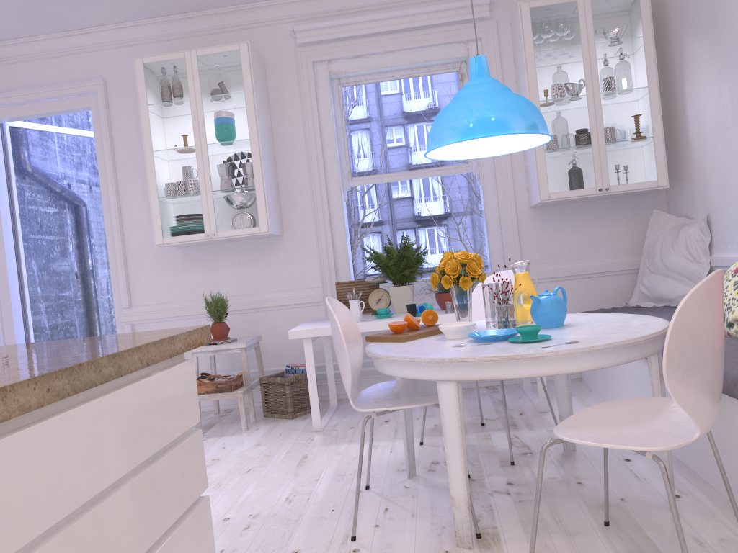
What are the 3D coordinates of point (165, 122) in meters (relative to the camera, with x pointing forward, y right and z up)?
(4.39, -1.40, 1.06)

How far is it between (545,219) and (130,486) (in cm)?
389

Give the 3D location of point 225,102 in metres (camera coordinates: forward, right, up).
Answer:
(4.34, -0.97, 1.18)

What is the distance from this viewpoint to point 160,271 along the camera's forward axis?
4.83 m

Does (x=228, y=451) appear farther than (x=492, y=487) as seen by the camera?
Yes

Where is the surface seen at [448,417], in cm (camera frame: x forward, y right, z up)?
(207, 26, -46)

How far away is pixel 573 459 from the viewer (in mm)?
2818

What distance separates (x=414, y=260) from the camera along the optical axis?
4071 mm

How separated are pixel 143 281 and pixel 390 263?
202 centimetres

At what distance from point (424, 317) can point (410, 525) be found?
88 centimetres

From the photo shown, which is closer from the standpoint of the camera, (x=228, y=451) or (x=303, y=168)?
(x=228, y=451)

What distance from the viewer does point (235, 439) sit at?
3.81 m

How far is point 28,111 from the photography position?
4.94m

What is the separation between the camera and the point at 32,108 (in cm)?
494

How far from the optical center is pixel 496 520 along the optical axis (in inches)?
89.1

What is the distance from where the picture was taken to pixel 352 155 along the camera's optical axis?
15.8ft

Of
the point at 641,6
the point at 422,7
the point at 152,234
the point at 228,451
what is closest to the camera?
the point at 228,451

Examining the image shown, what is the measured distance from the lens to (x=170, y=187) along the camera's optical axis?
14.4ft

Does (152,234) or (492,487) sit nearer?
(492,487)

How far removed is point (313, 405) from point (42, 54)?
136 inches

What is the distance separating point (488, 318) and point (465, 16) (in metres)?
2.68

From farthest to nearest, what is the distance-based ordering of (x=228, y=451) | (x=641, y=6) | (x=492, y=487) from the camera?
(x=641, y=6), (x=228, y=451), (x=492, y=487)

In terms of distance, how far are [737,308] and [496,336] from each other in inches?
42.6
